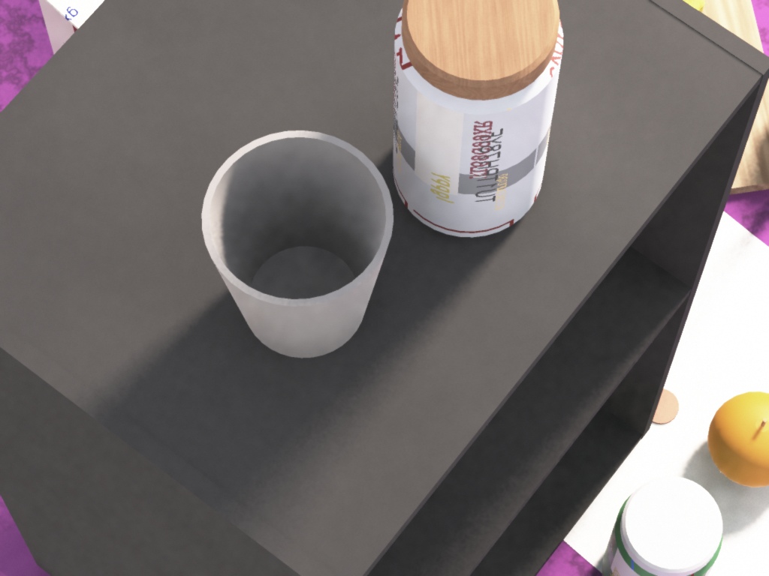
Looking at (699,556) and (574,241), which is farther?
(699,556)

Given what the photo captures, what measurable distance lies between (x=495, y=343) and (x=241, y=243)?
0.118 meters

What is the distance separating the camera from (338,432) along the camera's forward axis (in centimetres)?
99.4

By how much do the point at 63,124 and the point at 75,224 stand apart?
4.9 centimetres

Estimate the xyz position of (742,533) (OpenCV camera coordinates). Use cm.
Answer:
(23.3, 16.0, 152.6)

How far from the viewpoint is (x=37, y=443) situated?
114.1cm

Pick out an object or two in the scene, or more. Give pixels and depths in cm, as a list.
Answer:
- jar (664, 531): 140.6 cm

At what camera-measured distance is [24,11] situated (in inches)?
65.66

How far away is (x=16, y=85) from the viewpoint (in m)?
1.646

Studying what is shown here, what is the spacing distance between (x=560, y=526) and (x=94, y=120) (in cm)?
57.7

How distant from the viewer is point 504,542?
1.514 metres

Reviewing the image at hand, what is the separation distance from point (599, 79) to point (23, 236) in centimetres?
26.6

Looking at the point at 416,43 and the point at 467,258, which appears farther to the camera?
the point at 467,258

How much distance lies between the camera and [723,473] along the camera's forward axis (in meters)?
1.518

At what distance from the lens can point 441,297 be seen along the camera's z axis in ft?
3.337

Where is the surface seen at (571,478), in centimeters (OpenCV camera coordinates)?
(12.2, 12.4, 153.0)

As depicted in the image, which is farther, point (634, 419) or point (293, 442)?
point (634, 419)

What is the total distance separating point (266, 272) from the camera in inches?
40.04
